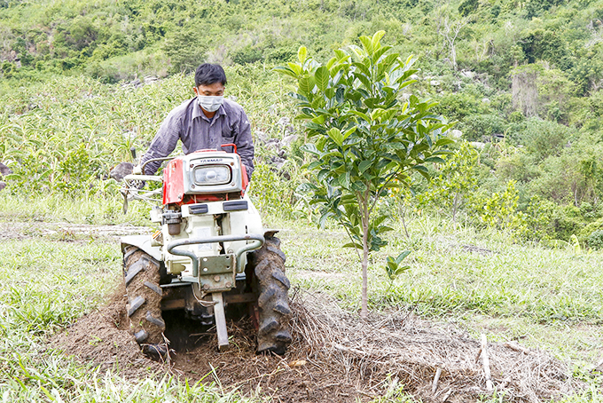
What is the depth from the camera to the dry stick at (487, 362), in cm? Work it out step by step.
Opposite edges: (481, 333), (489, 391)
Actual size across the view ≈ 32.6 cm
Size in pixels = √((489 - 481)² + (391 - 333)²) = 59 px
Focal length ≈ 540 px
Depth = focal length × actual size / size in pixels = 540 × 32.6 / 59 = 298.4 cm
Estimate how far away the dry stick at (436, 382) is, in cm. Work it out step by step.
Opposite edges: (439, 366), (432, 394)
Actual size across the view ≈ 15.5 cm
Size in pixels = √((439 - 432)² + (394 - 366)²) = 29 px
Depth = focal length × actual size / size in pixels = 540 × 15.5 / 29 = 288.6 cm
